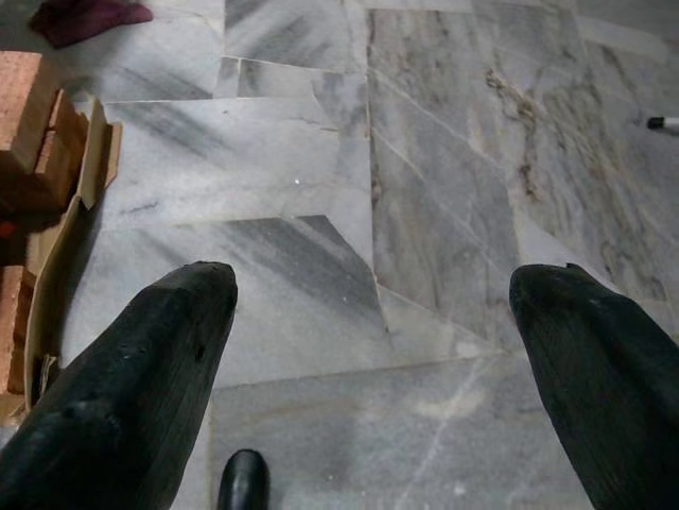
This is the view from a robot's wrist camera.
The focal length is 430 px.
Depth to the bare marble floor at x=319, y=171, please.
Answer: About 0.910 metres.
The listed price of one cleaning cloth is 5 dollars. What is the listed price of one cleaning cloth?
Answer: 5 dollars.
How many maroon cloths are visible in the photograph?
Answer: One maroon cloth.
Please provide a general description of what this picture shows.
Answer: The picture shows a grey and white marble floor seen between dark gripper fingers, with reddish-brown blocks in a cardboard container at the left.
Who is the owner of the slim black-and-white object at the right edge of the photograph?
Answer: The photograph cannot indicate the owner.
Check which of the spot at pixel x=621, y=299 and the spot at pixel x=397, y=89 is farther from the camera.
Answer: The spot at pixel x=397, y=89.
